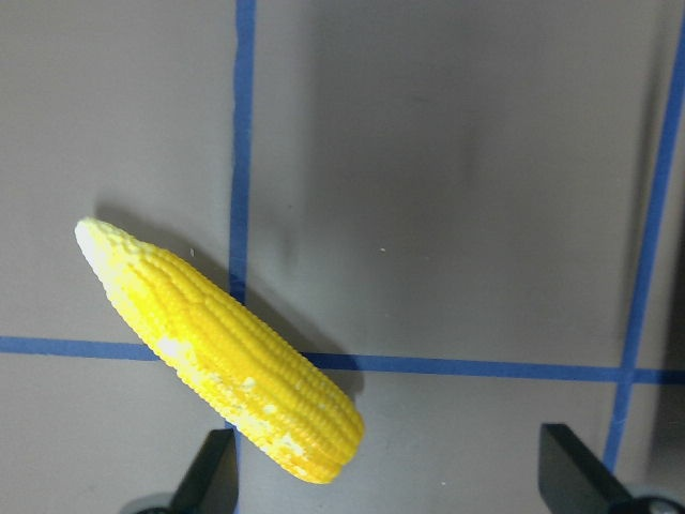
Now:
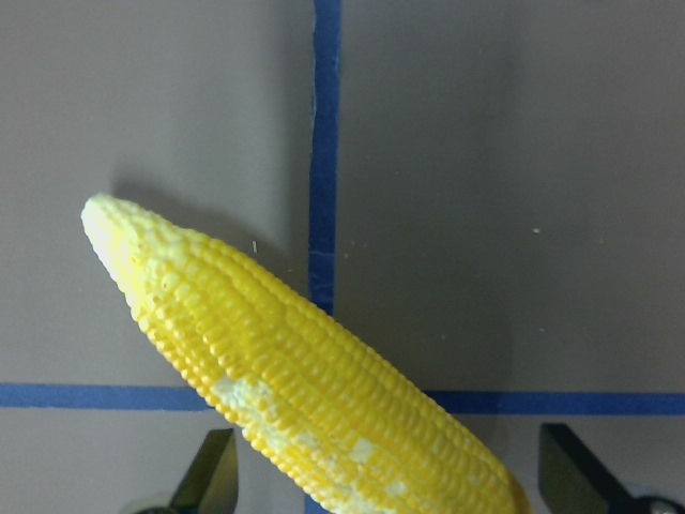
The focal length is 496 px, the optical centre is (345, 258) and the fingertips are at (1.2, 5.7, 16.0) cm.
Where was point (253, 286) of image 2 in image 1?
[184, 282]
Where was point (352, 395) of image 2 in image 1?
[245, 352]
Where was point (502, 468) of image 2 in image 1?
[346, 402]
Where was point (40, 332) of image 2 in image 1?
[44, 304]
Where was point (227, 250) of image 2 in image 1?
[169, 257]
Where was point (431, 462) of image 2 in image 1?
[294, 394]
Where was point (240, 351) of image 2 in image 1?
[174, 322]
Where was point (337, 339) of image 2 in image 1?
[239, 317]
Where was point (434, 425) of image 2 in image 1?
[299, 373]
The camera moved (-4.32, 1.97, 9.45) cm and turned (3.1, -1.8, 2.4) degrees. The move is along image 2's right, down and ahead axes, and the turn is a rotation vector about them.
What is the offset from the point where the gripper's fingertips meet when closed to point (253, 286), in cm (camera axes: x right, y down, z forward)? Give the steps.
Same point in image 1: (184, 282)
Lens distortion: small
Without the rotation = (184, 282) rotated by (-3.1, 1.8, -2.4) degrees = (202, 315)
Parallax in x = 202 - 253 = -51 px
Pixels from centre = 202 - 345 = -143 px
Depth = (focal length * move right - pixels from centre * move ahead) / parallax = (496 * (-4.32) - (-143) * 9.45) / (-51) = (-2142.72 - (-1351.35)) / (-51) = -791.37 / (-51) = 15.5 cm
Right of the camera = (x - centre x) * depth / focal length = (253 - 345) * 15.5 / 496 = -2.9 cm
Down from the camera = (y - centre y) * depth / focal length = (286 - 258) * 15.5 / 496 = 0.9 cm
Offset = (right, down, depth) - fingertips = (-2.9, 0.9, 15.5) - (1.2, 5.7, 16.0) = (-4.1, -4.8, -0.5) cm
Between the fingers? no
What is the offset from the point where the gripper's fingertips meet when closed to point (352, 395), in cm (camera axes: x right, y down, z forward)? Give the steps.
Same point in image 1: (245, 352)
Lens distortion: small
Without the rotation = (245, 352) rotated by (-3.1, 1.8, -2.4) degrees = (265, 383)
Parallax in x = 265 - 352 = -87 px
Pixels from centre = 265 - 345 = -80 px
Depth = (focal length * move right - pixels from centre * move ahead) / parallax = (496 * (-4.32) - (-80) * 9.45) / (-87) = (-2142.72 - (-756)) / (-87) = -1386.72 / (-87) = 15.9 cm
Right of the camera = (x - centre x) * depth / focal length = (352 - 345) * 15.9 / 496 = 0.2 cm
Down from the camera = (y - centre y) * depth / focal length = (395 - 258) * 15.9 / 496 = 4.4 cm
Offset = (right, down, depth) - fingertips = (0.2, 4.4, 15.9) - (1.2, 5.7, 16.0) = (-1.0, -1.3, -0.1) cm
Between the fingers? maybe
